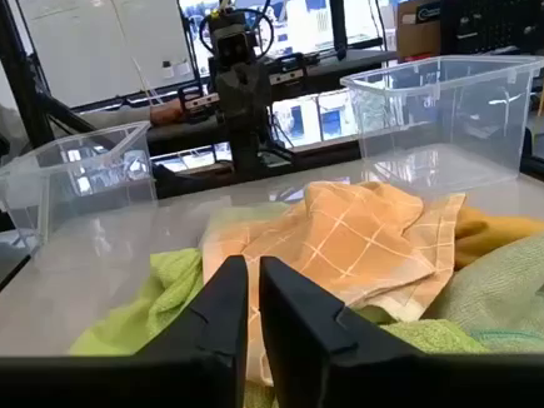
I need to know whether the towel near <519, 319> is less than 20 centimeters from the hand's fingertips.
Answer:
no
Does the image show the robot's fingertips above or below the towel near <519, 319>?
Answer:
above
